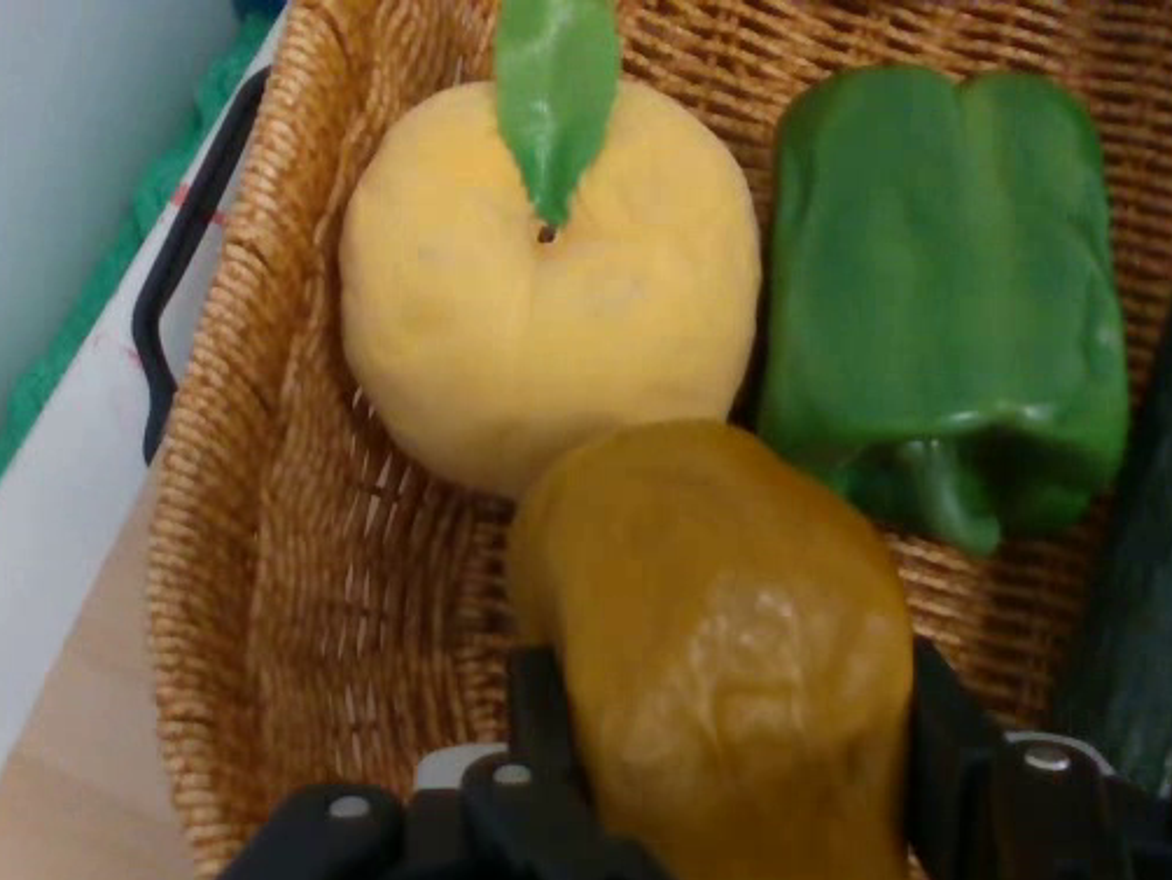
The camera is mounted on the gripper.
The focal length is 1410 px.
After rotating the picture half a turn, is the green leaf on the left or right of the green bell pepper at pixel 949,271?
right
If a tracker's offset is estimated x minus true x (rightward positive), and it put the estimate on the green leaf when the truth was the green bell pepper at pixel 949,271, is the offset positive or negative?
negative
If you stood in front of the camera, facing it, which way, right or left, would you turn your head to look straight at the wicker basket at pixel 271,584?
right
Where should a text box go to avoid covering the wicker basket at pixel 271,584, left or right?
right
